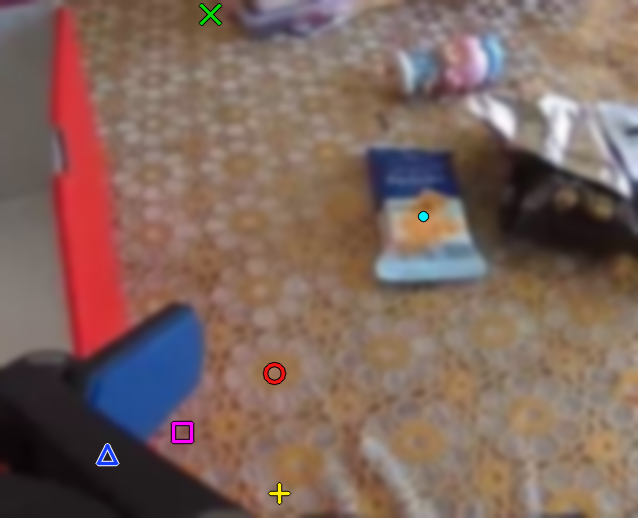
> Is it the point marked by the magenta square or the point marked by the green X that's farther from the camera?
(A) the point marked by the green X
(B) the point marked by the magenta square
(A) the point marked by the green X
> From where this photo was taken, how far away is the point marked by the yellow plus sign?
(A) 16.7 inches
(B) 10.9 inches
(B) 10.9 inches
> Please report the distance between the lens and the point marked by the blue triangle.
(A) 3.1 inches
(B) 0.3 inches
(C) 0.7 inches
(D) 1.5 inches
(A) 3.1 inches
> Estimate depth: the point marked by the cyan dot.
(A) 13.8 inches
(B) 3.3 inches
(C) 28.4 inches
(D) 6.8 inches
(A) 13.8 inches
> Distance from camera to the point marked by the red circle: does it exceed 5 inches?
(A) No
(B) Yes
(B) Yes
